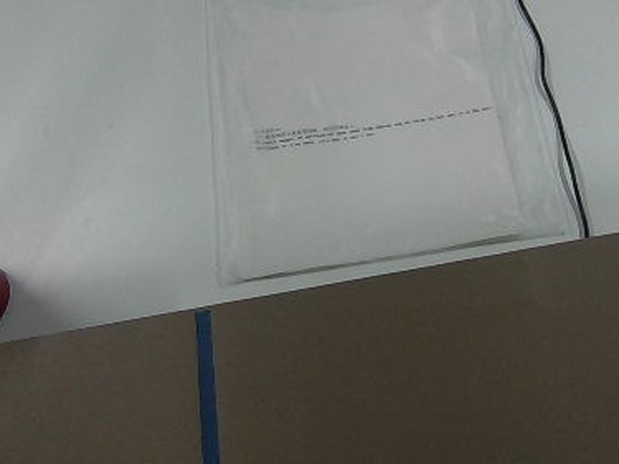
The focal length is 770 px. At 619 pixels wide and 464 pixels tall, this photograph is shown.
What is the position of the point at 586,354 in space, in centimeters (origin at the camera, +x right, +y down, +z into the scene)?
(16.7, 7.4, 45.3)

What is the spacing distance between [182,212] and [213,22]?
19.2 centimetres

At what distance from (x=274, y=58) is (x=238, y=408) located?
0.34 m

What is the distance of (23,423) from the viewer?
49.3 centimetres

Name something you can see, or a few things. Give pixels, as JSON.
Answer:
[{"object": "clear plastic bag", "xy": [372, 157]}]

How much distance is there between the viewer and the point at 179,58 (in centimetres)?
71.1

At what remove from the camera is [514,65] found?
65.2cm

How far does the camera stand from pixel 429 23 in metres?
0.68

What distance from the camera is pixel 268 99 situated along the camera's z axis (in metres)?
0.68

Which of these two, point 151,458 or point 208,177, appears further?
point 208,177

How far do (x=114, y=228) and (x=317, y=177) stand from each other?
0.17 metres

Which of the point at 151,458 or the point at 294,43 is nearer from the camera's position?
the point at 151,458

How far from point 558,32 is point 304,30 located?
22.8 cm

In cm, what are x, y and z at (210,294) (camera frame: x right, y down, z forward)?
(-7.7, 4.9, 61.9)

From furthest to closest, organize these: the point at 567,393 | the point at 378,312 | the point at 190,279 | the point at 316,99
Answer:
the point at 316,99 > the point at 190,279 > the point at 378,312 > the point at 567,393

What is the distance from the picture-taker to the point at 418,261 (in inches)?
23.61

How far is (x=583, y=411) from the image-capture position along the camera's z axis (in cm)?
44.1

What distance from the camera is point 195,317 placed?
501 mm
